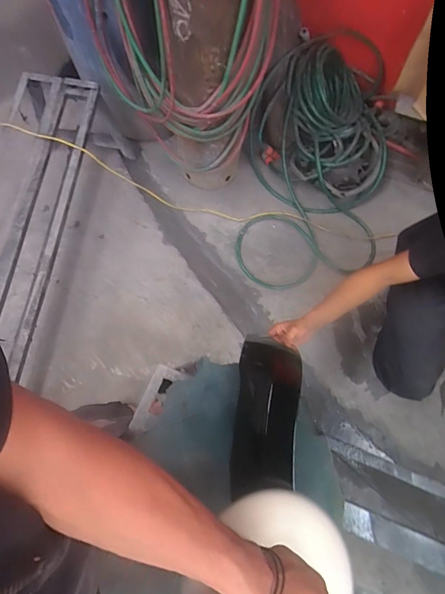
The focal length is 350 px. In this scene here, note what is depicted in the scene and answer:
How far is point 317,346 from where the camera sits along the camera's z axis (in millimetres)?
1252

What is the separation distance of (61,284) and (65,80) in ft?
2.295

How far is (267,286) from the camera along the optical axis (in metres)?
1.326

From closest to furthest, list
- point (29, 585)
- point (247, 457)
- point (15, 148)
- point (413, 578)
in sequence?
point (29, 585) → point (247, 457) → point (413, 578) → point (15, 148)

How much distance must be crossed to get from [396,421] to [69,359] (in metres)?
1.163

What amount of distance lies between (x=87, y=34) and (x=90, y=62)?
160 millimetres

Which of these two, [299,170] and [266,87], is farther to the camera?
[299,170]

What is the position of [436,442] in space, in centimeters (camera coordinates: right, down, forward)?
(69.5, 47.4, 112.6)

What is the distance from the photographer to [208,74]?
88.4cm

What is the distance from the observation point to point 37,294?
3.269 ft

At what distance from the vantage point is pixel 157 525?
28.1cm

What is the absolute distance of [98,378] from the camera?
124.7 centimetres

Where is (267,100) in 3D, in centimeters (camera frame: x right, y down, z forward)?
(15.7, -68.1, 120.1)

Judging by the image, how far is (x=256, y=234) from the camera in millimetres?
1350

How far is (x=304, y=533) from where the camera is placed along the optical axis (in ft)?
1.634

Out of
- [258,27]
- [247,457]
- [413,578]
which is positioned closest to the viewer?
[247,457]

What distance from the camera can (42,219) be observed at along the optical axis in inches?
55.98

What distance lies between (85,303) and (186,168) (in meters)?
0.640

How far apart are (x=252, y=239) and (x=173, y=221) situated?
0.323 metres

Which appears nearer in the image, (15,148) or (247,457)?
(247,457)

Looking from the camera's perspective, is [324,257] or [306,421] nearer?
[306,421]

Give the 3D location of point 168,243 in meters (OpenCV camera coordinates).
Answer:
(-0.213, -0.213, 1.370)

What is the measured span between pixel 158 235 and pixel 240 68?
69.6 centimetres
